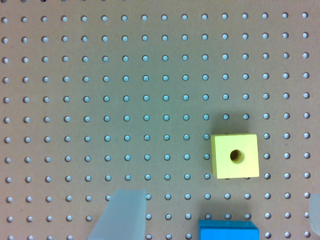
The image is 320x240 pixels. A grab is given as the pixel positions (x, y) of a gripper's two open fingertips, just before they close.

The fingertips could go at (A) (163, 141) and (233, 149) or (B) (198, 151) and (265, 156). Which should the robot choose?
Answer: B

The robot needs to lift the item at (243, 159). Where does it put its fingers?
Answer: [[203, 155], [261, 152]]

